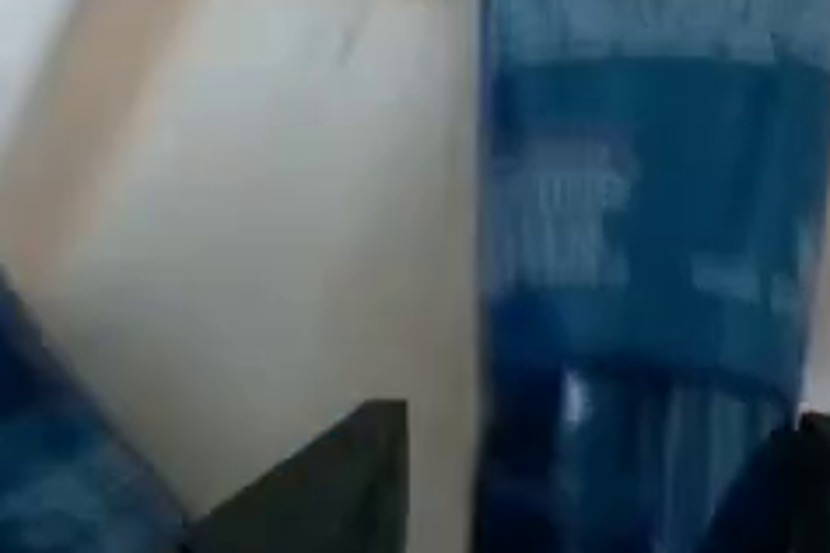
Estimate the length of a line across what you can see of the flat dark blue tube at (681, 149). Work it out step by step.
True size ≈ 3.3 cm
Endpoints: (480, 140), (829, 156)
Apparent size = √((829 − 480)² + (156 − 140)²) = 349 px
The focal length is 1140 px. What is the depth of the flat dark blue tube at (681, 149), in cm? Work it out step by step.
Depth = focal length × true size / apparent size = 1140 × 3.3 / 349 = 10.8 cm
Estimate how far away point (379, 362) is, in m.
0.123
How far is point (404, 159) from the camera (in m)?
0.127
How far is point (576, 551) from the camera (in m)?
0.094
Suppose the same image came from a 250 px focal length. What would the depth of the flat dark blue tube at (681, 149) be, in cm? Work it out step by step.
Depth = focal length × true size / apparent size = 250 × 3.3 / 349 = 2.4 cm
